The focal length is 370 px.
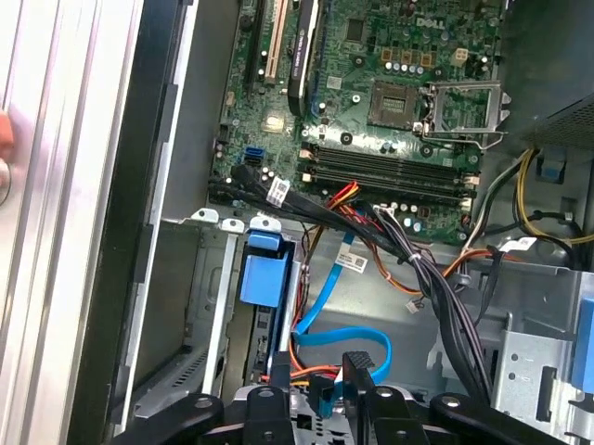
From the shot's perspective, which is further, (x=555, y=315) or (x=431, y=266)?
(x=431, y=266)

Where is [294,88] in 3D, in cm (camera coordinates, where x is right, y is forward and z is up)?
(0.0, 28.0, 10.5)

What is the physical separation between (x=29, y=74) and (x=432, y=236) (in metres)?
0.439

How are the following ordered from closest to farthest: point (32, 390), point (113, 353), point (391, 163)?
point (113, 353) → point (391, 163) → point (32, 390)

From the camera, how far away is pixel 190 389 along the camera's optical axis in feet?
0.821

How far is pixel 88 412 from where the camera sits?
18.8 centimetres

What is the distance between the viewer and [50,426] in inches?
14.56

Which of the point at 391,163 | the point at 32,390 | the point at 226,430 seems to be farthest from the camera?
the point at 32,390

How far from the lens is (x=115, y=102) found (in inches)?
14.75

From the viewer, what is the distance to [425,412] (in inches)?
4.45

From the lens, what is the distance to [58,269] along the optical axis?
0.373 meters

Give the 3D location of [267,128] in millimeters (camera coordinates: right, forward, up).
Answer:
(-25, 348, 93)

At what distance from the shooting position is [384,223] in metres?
0.294

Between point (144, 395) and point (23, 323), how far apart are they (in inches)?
9.16

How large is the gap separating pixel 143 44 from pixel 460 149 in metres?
0.274

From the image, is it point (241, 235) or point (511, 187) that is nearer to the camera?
point (241, 235)

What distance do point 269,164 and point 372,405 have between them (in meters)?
0.269

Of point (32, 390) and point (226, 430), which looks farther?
point (32, 390)

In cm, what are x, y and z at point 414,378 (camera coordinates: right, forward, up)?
(11.5, 35.1, -14.6)

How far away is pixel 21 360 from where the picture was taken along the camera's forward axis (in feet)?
1.220

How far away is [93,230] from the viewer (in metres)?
0.373

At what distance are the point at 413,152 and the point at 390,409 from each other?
0.280m

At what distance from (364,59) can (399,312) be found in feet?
0.798
